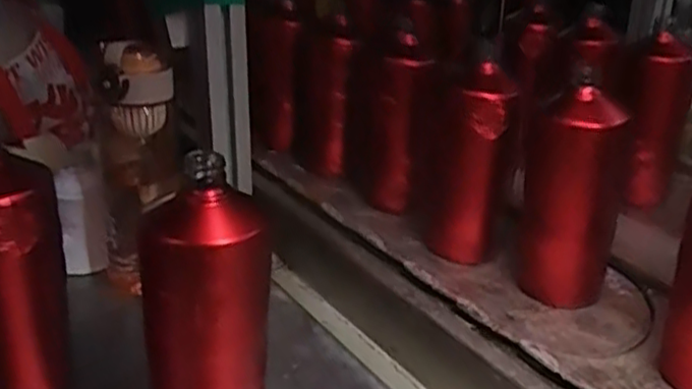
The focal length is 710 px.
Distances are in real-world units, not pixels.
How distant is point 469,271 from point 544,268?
83 mm

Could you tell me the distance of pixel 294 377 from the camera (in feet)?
1.982

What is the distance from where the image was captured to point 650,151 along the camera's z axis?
886 mm

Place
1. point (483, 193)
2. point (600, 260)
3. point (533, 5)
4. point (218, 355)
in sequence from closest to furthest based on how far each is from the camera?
point (218, 355), point (600, 260), point (483, 193), point (533, 5)

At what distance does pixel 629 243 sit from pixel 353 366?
0.415m

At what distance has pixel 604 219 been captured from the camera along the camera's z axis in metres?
0.641

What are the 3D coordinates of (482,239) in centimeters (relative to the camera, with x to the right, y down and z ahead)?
(14.0, 4.6, 72.8)

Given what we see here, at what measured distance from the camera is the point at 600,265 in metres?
0.652

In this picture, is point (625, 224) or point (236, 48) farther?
point (625, 224)

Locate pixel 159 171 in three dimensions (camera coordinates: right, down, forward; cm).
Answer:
(-21.6, -2.7, 82.4)

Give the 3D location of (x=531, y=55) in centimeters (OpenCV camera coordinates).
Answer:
(27.3, -20.5, 104.7)

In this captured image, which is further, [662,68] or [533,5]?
[533,5]

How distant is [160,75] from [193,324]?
1.151 ft

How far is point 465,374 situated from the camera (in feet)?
1.939

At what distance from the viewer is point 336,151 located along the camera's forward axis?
3.283 feet

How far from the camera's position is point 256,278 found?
469 millimetres

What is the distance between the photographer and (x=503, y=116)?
69.7 cm

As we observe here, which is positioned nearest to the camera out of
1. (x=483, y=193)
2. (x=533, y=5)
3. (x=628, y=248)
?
(x=483, y=193)

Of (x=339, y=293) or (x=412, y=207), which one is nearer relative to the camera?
(x=339, y=293)

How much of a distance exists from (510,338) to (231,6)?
1.441ft

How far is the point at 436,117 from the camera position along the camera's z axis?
2.718ft

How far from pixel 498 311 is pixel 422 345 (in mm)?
75

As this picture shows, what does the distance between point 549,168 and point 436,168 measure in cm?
18.9
